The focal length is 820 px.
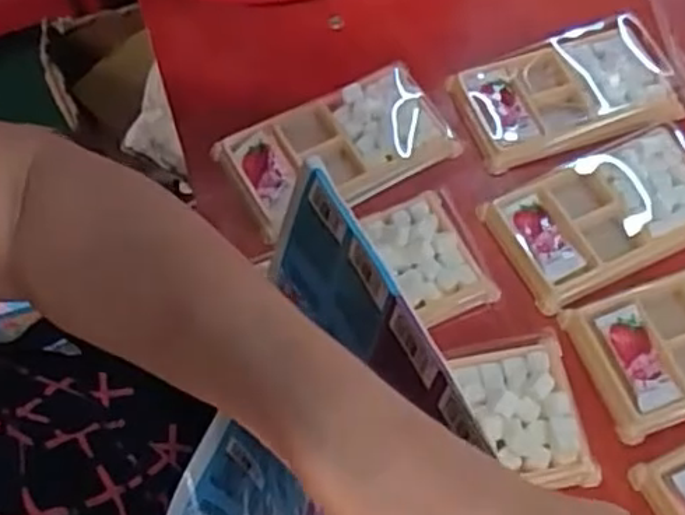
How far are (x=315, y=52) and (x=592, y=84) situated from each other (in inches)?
7.41

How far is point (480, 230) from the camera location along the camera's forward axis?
1.609ft

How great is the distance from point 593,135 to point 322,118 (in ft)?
0.560

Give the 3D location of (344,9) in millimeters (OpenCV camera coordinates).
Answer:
(2, -174, 576)

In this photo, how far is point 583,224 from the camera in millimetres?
482

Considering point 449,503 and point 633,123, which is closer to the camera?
point 449,503

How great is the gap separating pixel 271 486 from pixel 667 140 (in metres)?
0.314

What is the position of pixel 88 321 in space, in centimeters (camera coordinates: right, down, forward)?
(-9.2, 2.3, 29.8)

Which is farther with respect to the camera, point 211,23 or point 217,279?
point 211,23

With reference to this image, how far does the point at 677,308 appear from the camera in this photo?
1.470 feet

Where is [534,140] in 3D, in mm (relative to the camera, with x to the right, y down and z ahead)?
(121, -74, 514)

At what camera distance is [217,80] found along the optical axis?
568 mm

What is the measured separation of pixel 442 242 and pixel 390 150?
2.88 inches

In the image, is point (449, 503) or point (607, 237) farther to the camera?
point (607, 237)

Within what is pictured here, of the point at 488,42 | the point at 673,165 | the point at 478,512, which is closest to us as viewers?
the point at 478,512

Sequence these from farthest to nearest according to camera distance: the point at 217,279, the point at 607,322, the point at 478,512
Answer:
the point at 607,322
the point at 217,279
the point at 478,512

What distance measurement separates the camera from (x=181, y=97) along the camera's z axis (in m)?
0.568

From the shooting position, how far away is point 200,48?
0.569 meters

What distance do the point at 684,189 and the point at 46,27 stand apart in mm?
990

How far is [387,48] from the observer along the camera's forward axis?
1.880 ft

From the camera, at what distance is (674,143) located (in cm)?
50.0

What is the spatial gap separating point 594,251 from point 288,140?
19.8 cm

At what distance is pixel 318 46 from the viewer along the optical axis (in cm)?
57.2
